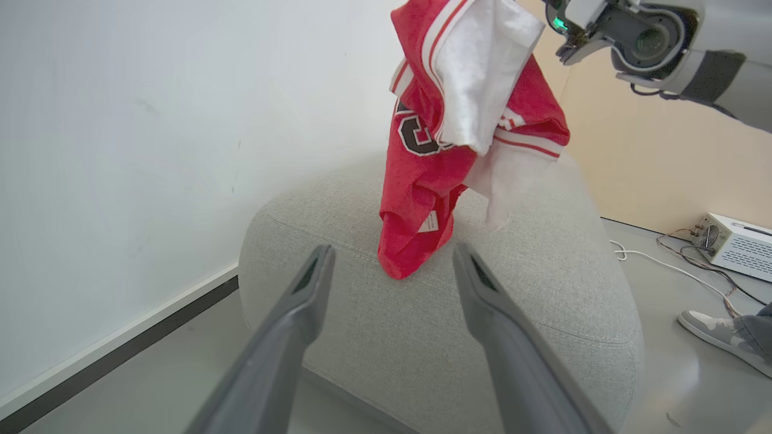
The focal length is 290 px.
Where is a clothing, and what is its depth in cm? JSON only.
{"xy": [478, 137], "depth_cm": 24.1}
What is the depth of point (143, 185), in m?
0.477
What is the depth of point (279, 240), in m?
0.408
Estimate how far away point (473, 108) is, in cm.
23.2
